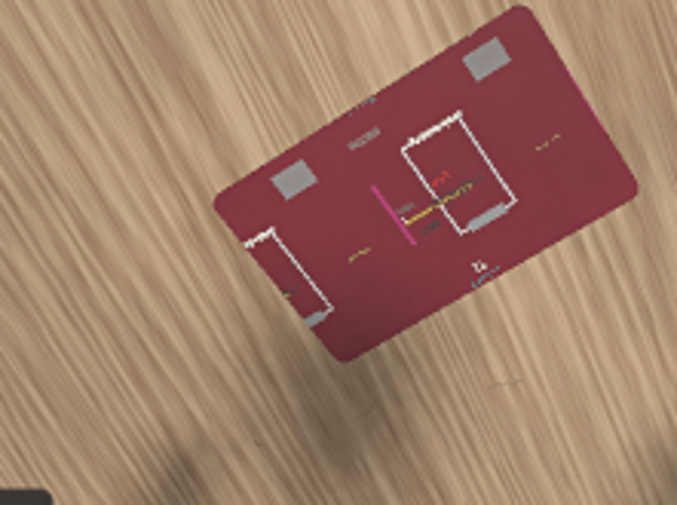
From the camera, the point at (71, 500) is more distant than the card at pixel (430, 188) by 4.9 centimetres.
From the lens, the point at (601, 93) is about 21.3 centimetres away.
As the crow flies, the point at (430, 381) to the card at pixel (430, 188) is 5.3 centimetres.
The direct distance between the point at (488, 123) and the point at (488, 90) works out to 0.8 centimetres.
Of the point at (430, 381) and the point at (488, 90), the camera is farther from the point at (430, 381).
